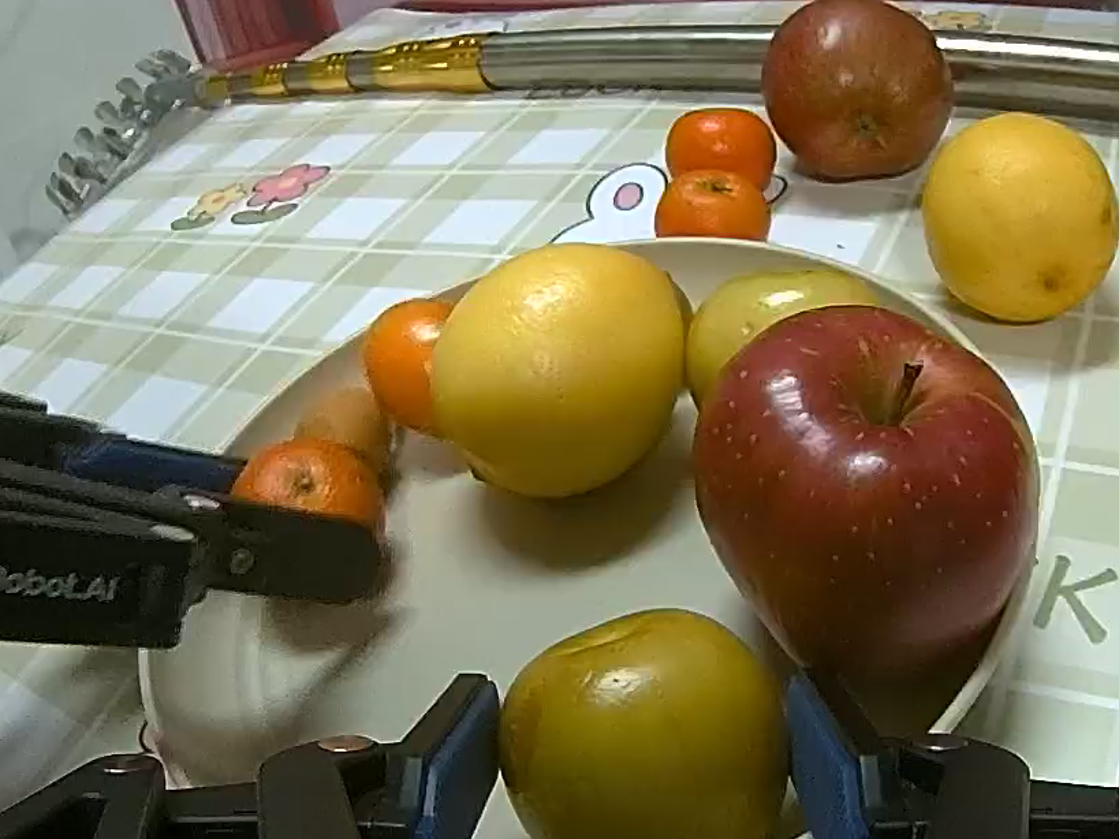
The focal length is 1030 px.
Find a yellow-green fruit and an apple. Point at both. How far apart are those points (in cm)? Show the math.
Yellow-green fruit: pixel (644, 730), depth ≈ 12.9 cm
Apple: pixel (865, 463), depth ≈ 15.2 cm
Offset across the image ≈ 4.8 cm
Depth offset = 15.2 - 12.9 = 2.3 cm
Total distance = √(offset across the image² + depth offset²) = √(4.8² + 2.3²) = 5.3 cm
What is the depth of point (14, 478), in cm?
14.1
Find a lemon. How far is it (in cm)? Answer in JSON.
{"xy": [1017, 198], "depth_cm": 23.8}
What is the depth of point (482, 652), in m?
0.215
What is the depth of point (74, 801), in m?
0.077
